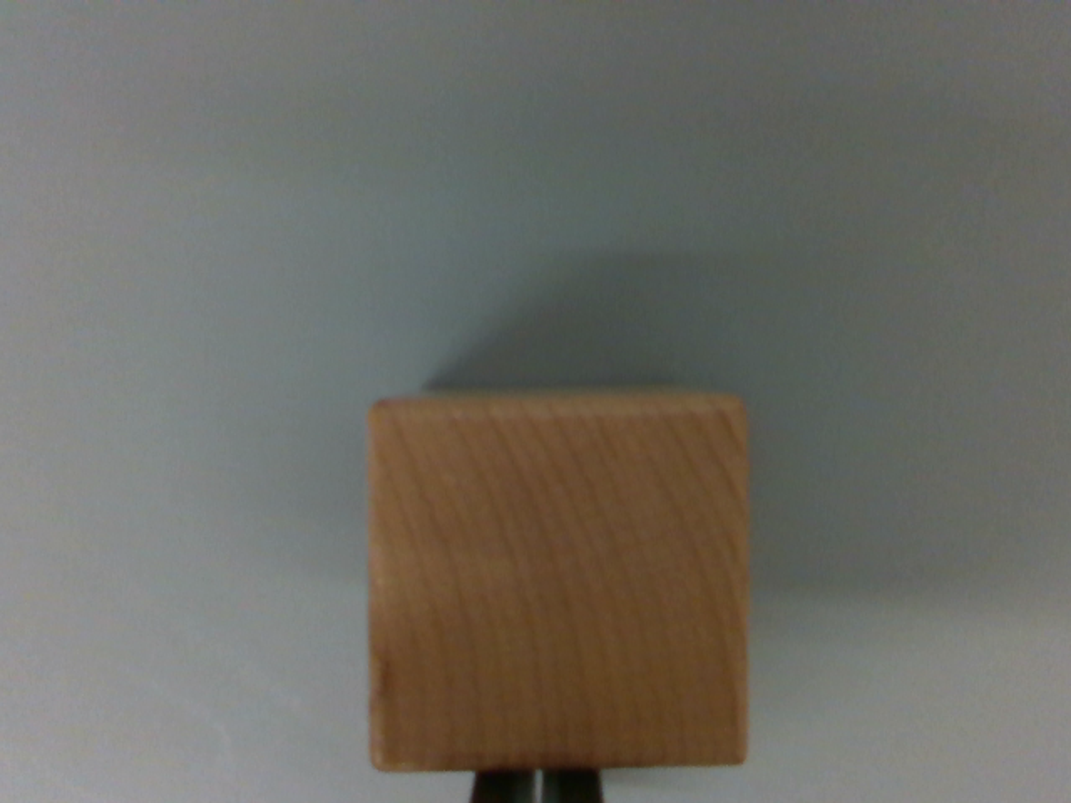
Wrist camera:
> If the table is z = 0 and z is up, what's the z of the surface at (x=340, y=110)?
It's 0.0 inches up.
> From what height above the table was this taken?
It's 6.2 inches up.
